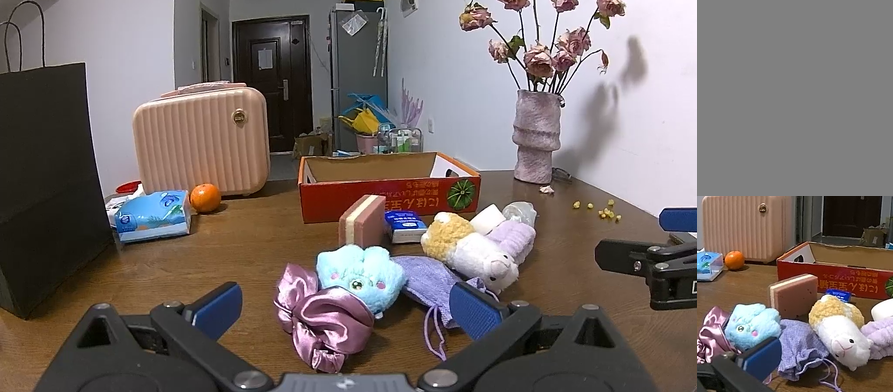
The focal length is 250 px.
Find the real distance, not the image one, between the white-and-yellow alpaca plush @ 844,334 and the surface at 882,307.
4.5 in
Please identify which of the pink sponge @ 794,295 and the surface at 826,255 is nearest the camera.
the pink sponge @ 794,295
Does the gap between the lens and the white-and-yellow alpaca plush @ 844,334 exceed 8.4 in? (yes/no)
yes
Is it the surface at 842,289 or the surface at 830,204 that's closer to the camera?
the surface at 842,289
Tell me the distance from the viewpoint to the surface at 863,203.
179.5 in
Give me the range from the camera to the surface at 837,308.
13.6 in
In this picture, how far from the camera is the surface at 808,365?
12.3 in
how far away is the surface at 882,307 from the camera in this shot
15.3 in
